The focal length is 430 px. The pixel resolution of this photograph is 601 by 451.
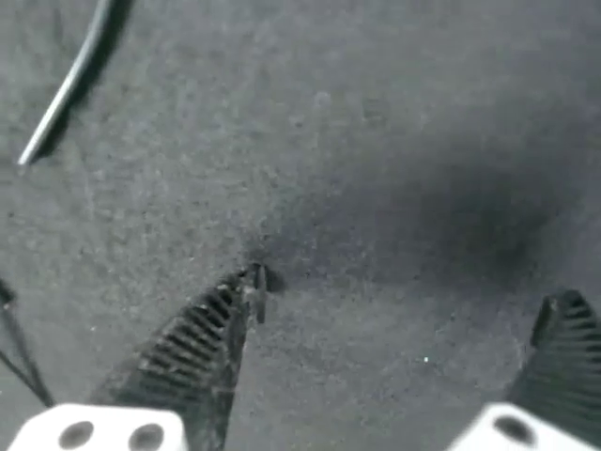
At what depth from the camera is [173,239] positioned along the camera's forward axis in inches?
4.43

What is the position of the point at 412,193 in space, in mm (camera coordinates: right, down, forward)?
(28, -6, 101)

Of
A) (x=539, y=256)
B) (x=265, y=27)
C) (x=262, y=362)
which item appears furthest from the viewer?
(x=262, y=362)

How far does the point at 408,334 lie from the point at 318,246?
0.130 ft

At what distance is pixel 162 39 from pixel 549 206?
0.308ft

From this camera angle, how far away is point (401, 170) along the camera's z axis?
9.8cm

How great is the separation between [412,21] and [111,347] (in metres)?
0.12

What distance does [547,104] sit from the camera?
0.290ft

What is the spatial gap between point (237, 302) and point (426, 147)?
5.8cm

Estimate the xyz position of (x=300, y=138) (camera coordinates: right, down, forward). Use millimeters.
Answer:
(1, -18, 96)

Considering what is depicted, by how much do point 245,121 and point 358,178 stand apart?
29 millimetres

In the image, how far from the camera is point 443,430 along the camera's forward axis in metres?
0.14

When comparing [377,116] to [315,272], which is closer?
[377,116]

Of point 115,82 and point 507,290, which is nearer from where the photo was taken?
point 115,82

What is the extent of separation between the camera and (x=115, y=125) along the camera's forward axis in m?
0.10

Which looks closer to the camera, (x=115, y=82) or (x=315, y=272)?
(x=115, y=82)

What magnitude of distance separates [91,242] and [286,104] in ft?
0.21

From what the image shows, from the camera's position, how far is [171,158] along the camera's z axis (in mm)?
101

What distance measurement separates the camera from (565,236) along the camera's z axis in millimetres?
104

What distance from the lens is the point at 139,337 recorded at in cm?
13.1

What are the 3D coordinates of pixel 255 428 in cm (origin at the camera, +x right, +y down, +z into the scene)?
(-1.4, 7.3, 14.9)

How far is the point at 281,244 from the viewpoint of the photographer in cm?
11.1

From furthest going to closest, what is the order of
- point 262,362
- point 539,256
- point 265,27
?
point 262,362
point 539,256
point 265,27
